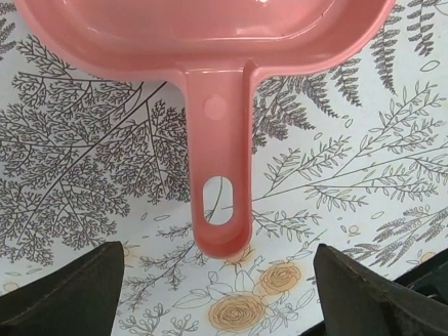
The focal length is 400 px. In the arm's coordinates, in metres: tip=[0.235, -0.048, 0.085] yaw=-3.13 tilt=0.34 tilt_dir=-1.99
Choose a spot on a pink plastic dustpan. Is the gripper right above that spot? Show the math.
Pink plastic dustpan: at (211, 17)
Going straight down, the gripper lands at: (199, 165)
Error right in the image ~ 0.006 m
Error up in the image ~ 0.072 m
Image right, in the arm's axes = (cos(yaw), sin(yaw)) = (cos(-3.13), sin(-3.13)) = (-1.000, -0.012)
Image up, in the arm's axes = (-sin(yaw), cos(yaw)) = (0.012, -1.000)
Move = error right * image right + error up * image up = 0.006 * (-1.000, -0.012) + 0.072 * (0.012, -1.000) = (-0.005, -0.072) m
New position = tip + move = (0.235, -0.048) + (-0.005, -0.072) = (0.230, -0.120) m
Length of the move = sqrt((-0.005)**2 + (-0.072)**2) = 0.072 m
Lined up (within 0.02 m)? 0.072 >= 0.02, so no
